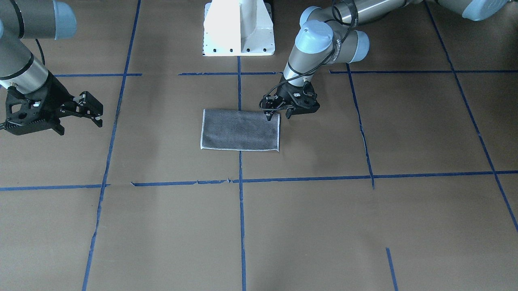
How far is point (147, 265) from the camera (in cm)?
72.8
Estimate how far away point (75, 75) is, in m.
0.965
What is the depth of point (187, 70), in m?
0.989
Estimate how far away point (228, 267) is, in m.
0.738
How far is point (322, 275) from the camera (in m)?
0.738
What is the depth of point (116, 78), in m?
0.967
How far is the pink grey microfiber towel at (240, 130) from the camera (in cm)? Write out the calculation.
Opposite edges: (201, 128), (279, 131)
Physical span ≈ 24.9 cm
Span in pixels = √((279 − 201)² + (131 − 128)²) = 78 px
Focal length ≈ 280 px
Depth = focal length × physical span ÷ span in pixels = 280 × 24.9 ÷ 78 = 89.4 cm
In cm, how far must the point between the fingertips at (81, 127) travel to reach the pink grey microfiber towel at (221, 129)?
37.9
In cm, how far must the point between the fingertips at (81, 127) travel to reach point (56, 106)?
12.0
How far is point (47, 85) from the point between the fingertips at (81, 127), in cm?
16.3
